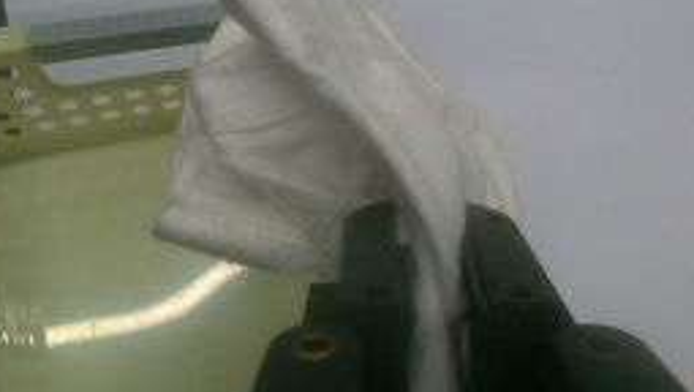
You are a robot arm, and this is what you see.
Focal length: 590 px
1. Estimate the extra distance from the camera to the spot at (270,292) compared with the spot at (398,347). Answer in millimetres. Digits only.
231
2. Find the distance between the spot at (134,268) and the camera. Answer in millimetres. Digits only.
303
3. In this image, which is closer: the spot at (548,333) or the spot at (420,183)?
spot at (548,333)
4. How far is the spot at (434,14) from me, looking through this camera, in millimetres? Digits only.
369
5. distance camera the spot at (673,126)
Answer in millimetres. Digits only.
374
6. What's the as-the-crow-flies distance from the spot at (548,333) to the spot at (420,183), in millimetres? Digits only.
33
